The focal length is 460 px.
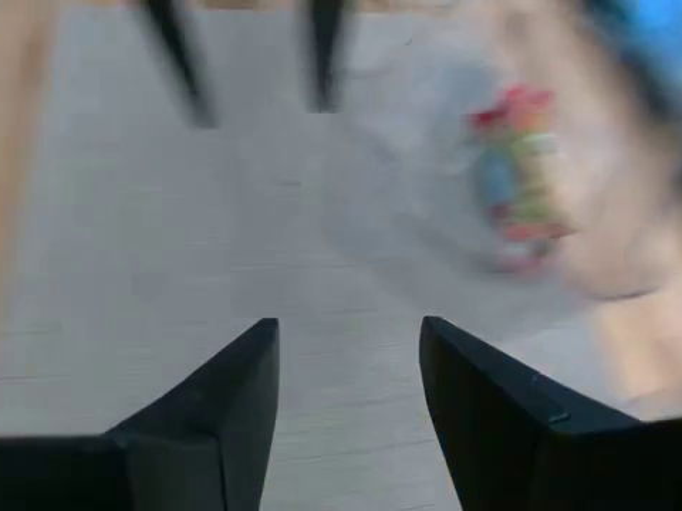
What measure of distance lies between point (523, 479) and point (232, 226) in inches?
10.07

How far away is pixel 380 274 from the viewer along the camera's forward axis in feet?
0.986

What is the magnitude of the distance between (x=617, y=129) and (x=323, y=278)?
0.967 ft

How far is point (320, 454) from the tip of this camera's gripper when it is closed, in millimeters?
161

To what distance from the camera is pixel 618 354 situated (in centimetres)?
30.7

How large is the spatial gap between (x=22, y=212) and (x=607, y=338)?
0.381 metres

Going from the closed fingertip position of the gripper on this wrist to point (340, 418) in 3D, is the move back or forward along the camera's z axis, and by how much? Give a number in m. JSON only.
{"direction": "forward", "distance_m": 0.145}

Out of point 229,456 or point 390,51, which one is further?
point 390,51

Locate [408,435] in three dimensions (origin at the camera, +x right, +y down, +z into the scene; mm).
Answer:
(37, 99, 258)

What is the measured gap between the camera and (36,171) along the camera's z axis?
0.287 meters

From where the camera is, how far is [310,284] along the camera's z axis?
0.946 ft

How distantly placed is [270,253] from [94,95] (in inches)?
7.11

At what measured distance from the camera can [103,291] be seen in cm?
26.0

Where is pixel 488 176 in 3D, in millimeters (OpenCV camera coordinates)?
(103, -56, 336)

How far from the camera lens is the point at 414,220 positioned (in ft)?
1.064

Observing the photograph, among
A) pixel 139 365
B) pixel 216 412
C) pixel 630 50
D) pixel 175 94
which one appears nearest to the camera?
pixel 216 412

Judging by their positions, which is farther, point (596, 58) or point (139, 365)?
point (596, 58)

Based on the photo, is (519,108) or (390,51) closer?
(519,108)

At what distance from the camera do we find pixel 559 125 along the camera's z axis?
395 mm

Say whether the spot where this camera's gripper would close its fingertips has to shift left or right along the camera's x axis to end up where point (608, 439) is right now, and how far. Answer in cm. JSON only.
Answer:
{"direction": "right", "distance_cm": 2.5}

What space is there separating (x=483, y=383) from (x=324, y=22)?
10.9cm

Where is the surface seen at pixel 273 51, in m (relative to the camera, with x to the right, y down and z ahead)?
(-0.056, -0.168, 0.377)

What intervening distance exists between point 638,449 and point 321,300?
24.3 centimetres

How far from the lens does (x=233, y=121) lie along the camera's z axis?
33.6 centimetres

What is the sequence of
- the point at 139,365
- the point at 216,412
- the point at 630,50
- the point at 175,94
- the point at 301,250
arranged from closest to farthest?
the point at 216,412, the point at 139,365, the point at 301,250, the point at 175,94, the point at 630,50

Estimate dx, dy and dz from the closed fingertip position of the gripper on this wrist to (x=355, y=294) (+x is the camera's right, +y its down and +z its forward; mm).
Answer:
(7, 6, 181)

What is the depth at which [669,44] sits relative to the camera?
461 mm
